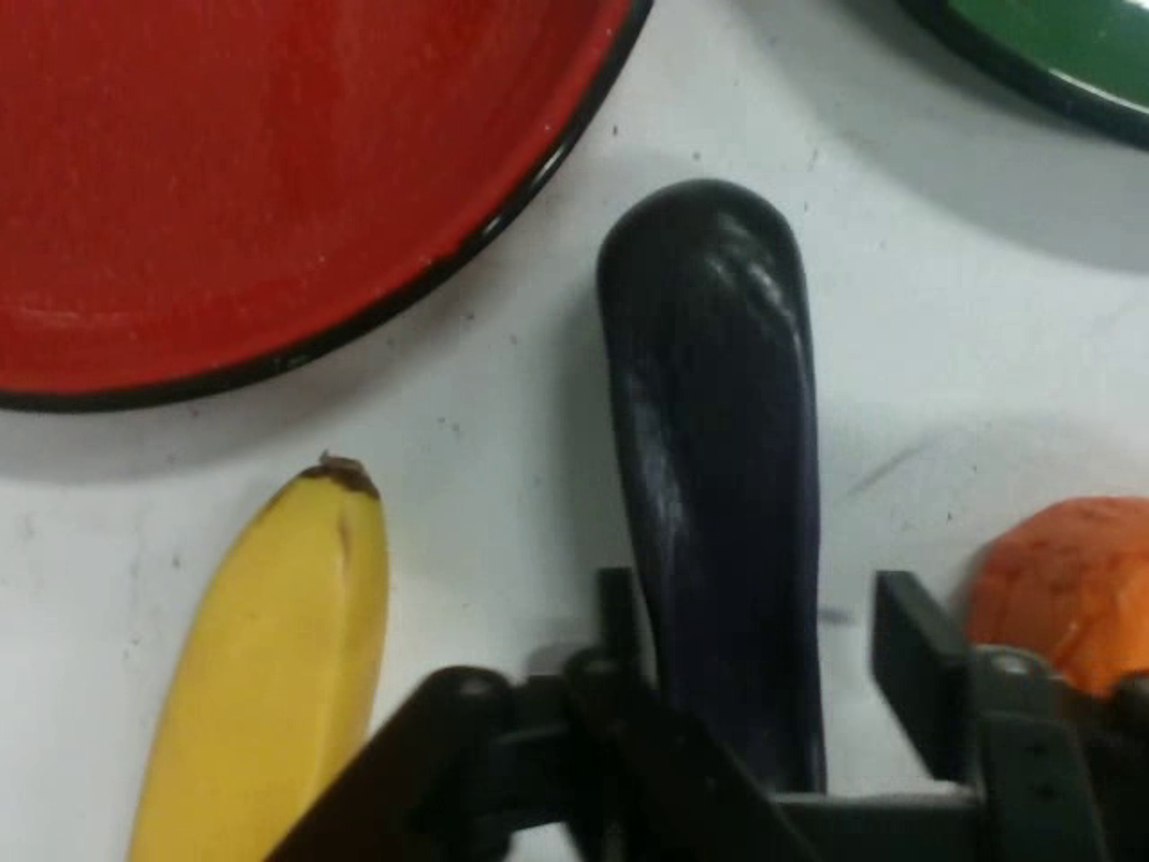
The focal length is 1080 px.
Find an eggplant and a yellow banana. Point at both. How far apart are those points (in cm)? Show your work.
Eggplant: pixel (701, 268), depth ≈ 19.1 cm
Yellow banana: pixel (264, 717), depth ≈ 19.6 cm
Offset across the image ≈ 11.2 cm
Depth offset = 19.6 - 19.1 = 0.5 cm
Distance = √(offset across the image² + depth offset²) = √(11.2² + 0.5²) = 11.2 cm
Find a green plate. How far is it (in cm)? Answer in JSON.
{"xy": [1074, 54], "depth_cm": 20.3}
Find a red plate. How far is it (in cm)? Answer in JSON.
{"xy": [241, 180], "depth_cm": 23.7}
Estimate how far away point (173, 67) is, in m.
0.241
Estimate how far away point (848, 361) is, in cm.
22.3
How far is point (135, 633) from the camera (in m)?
0.236
